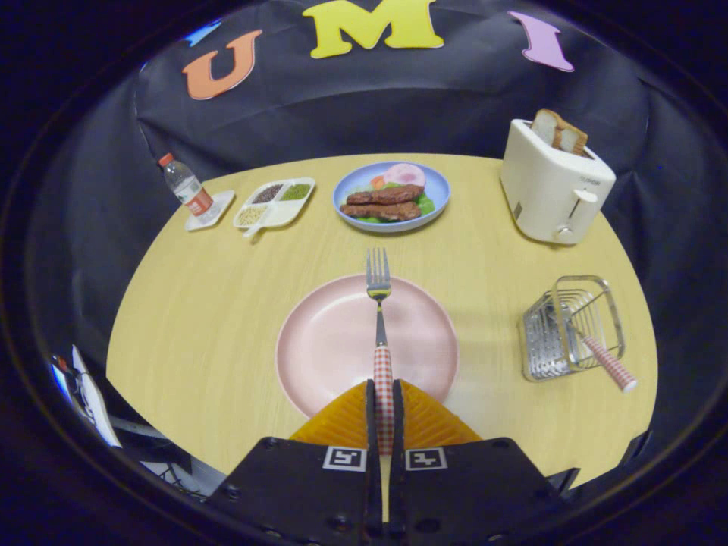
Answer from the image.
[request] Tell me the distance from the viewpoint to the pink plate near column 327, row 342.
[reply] approximately 0.27 m
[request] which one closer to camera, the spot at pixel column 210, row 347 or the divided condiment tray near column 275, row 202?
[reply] the spot at pixel column 210, row 347
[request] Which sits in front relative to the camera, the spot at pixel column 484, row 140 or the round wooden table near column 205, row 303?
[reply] the round wooden table near column 205, row 303
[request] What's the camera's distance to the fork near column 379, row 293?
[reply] approximately 0.20 m
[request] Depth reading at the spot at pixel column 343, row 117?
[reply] approximately 0.53 m
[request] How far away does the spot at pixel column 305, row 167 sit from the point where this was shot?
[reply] approximately 0.57 m
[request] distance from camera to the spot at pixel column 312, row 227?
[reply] approximately 0.42 m
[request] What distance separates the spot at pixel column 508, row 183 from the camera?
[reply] approximately 0.36 m
